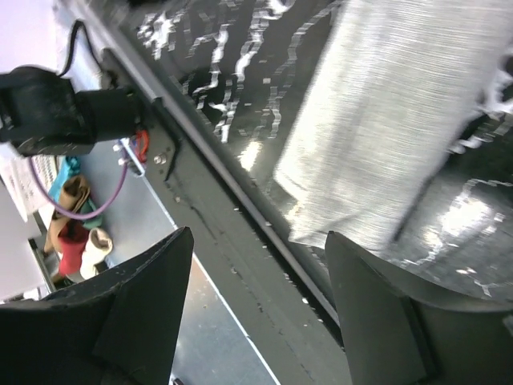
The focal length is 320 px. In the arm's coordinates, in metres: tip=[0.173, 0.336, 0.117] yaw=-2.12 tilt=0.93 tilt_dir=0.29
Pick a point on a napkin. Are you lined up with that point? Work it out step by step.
Napkin: at (393, 104)
Going straight down, the gripper lands at: (319, 209)
Error right in the image ~ 0.029 m
Error up in the image ~ 0.059 m
Image right, in the arm's axes = (cos(yaw), sin(yaw)) = (cos(-2.12), sin(-2.12)) = (-0.522, -0.853)
Image up, in the arm's axes = (-sin(yaw), cos(yaw)) = (0.853, -0.522)
Move = error right * image right + error up * image up = 0.029 * (-0.522, -0.853) + 0.059 * (0.853, -0.522) = (0.035, -0.056) m
Target = tip + move = (0.173, 0.336) + (0.035, -0.056) = (0.208, 0.280) m
Distance to move = sqrt(0.035**2 + (-0.056)**2) = 0.066 m
Lined up (within 0.02 m)? 0.066 >= 0.02, so no
